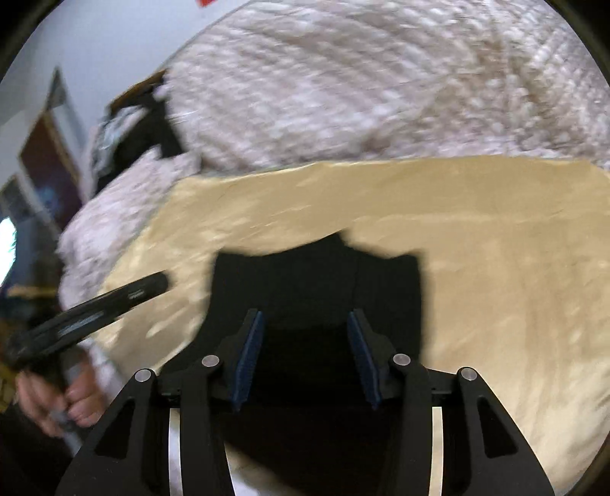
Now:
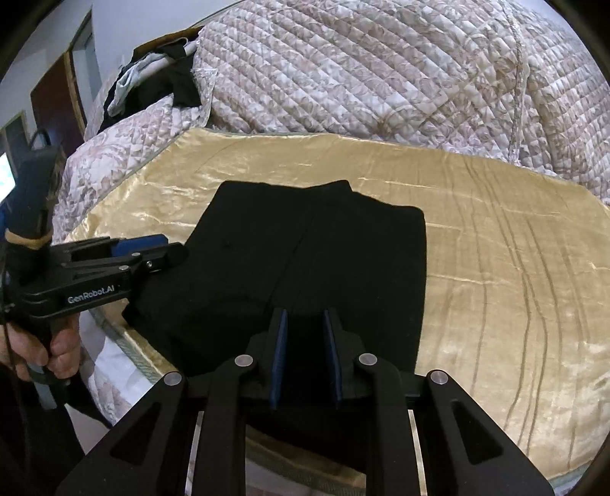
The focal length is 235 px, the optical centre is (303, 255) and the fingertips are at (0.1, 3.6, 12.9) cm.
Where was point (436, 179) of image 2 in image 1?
[433, 199]
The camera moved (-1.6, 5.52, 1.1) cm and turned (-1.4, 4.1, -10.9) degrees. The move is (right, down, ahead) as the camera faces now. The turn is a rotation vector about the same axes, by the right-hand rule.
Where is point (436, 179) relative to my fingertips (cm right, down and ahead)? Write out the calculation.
Same point in image 1: (433, 199)
Lens distortion: too large to triangulate
Depth by eye ~ 26.2 cm
Right of the camera ~ 17.6 cm
Down from the camera ~ -10.0 cm
Offset = (right, down, depth) - fingertips = (17.6, -10.0, 26.2) - (0.1, 3.6, 12.9) = (17.5, -13.6, 13.3) cm
Between the fingers? no
